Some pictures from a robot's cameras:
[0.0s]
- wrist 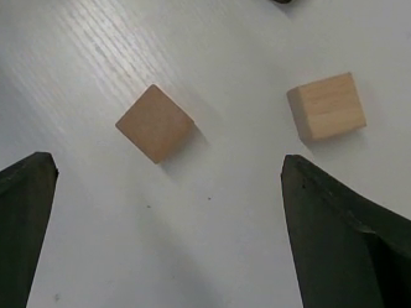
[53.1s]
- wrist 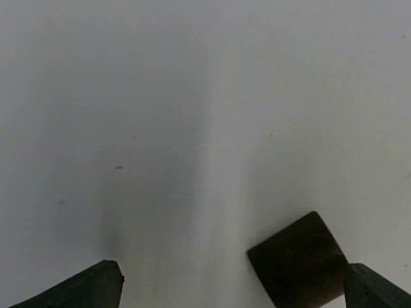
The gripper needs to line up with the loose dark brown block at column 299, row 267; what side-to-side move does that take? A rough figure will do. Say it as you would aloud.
twenty-four millimetres right
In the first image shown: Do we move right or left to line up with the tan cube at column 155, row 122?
left
